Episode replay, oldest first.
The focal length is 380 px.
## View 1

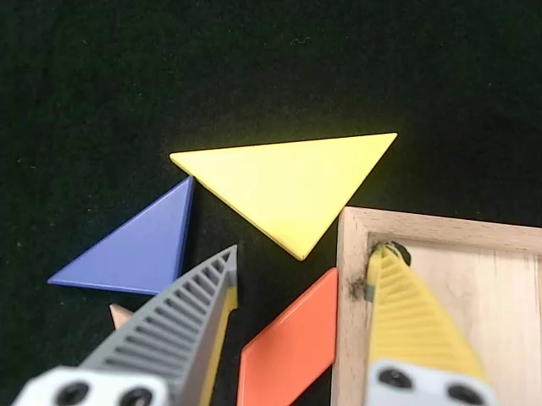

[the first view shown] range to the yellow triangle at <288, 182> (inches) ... 6.1
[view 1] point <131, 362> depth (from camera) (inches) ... 3.1
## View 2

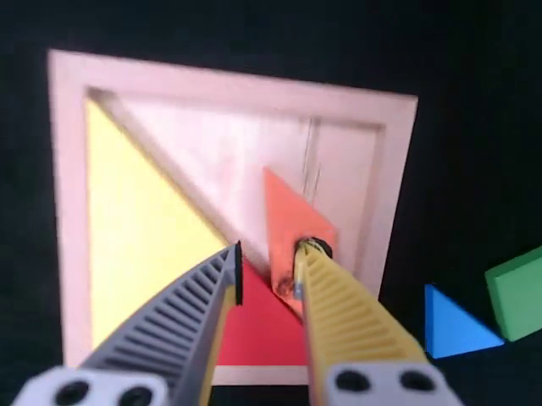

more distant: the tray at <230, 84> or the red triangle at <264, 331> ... red triangle
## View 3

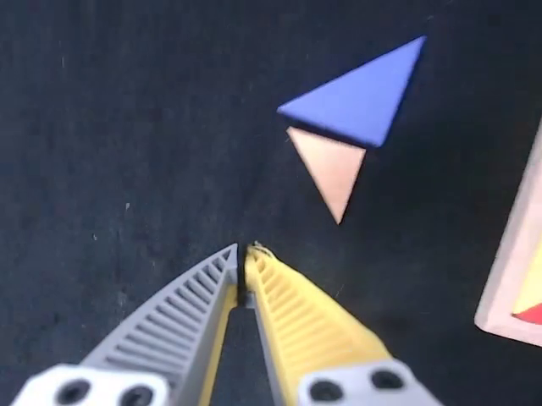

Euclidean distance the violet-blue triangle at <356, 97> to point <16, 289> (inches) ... 7.5
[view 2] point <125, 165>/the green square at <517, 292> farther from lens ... green square at <517, 292>
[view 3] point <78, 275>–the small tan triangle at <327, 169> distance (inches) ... 5.2
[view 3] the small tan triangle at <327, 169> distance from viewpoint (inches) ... 6.6
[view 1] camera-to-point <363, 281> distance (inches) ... 5.9
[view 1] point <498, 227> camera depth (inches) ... 6.2
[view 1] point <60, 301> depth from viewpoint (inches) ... 5.7
